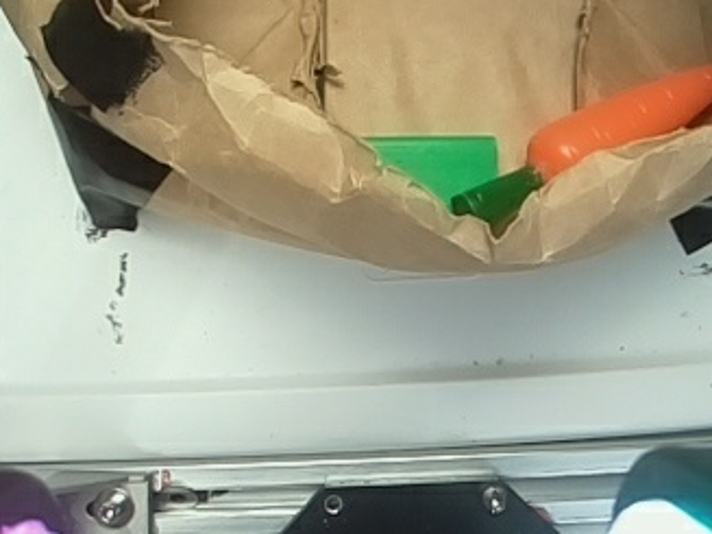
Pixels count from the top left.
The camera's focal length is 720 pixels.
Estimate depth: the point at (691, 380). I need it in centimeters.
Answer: 28.3
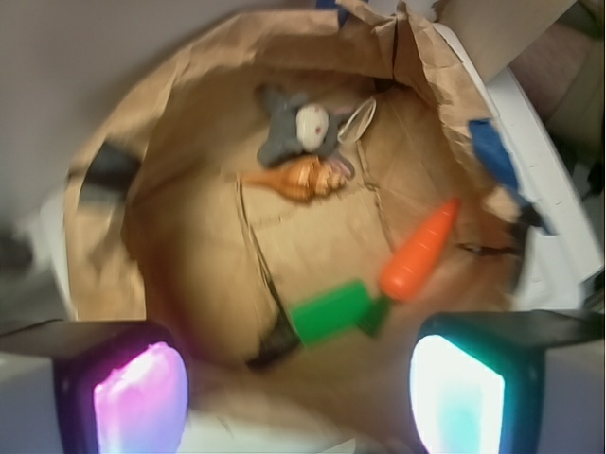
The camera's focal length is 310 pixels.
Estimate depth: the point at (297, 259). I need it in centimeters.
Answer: 25.4
